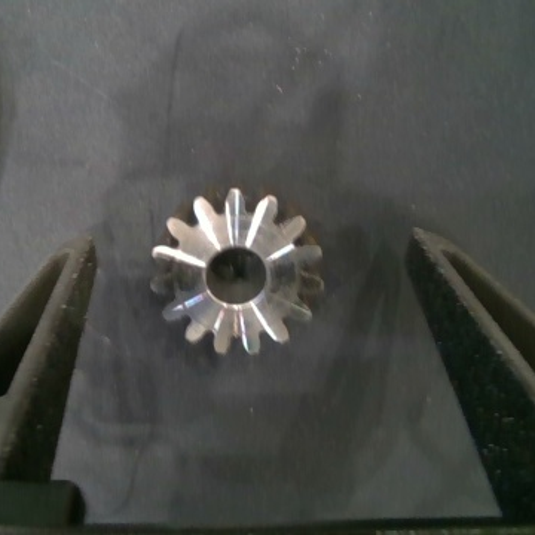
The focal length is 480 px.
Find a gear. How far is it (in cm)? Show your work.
Position in the image: (240, 280)
Opposite edges: (237, 189), (237, 336)
Apparent size = 336 - 189 = 147 px
Real size ~ 3.5 cm
Depth = focal length * real size / apparent size = 480 * 3.5 / 147 = 11.4 cm
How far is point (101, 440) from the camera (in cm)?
16.7
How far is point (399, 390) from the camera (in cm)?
15.5
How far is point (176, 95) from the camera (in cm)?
13.2
